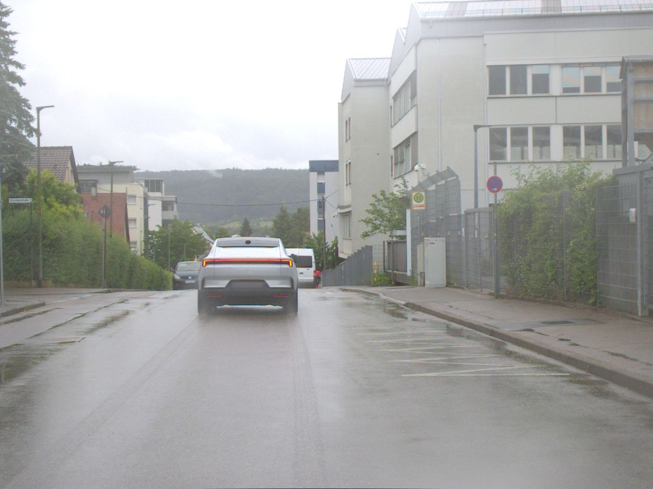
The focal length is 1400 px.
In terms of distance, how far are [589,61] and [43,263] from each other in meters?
35.0

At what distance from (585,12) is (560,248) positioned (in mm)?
46455

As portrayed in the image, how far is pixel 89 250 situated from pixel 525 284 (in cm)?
2614

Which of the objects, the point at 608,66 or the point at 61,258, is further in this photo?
the point at 608,66

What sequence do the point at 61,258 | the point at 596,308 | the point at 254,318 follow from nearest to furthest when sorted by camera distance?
the point at 596,308 → the point at 254,318 → the point at 61,258

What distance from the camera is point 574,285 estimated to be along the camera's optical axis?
87.0 ft

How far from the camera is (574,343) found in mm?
18503

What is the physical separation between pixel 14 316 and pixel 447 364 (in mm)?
13701

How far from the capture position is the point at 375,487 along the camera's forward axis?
831 cm

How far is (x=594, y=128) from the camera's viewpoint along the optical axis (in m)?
71.8

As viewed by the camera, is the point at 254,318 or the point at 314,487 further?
the point at 254,318

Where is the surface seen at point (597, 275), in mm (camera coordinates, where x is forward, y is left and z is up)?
(24342, -4707, -542)

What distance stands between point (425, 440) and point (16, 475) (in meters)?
3.03

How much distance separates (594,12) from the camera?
72.0 meters

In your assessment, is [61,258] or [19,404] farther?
[61,258]

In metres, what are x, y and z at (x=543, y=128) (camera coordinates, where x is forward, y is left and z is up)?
(72.28, -11.21, 5.95)

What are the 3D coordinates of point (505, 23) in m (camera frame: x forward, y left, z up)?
(72.42, -9.25, 11.40)

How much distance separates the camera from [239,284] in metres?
26.3

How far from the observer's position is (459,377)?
14.7 metres

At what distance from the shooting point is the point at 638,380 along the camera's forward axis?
13289 millimetres

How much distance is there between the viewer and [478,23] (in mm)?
72688

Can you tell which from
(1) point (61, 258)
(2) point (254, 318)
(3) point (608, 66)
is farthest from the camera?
(3) point (608, 66)

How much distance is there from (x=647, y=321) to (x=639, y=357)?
5.53 meters
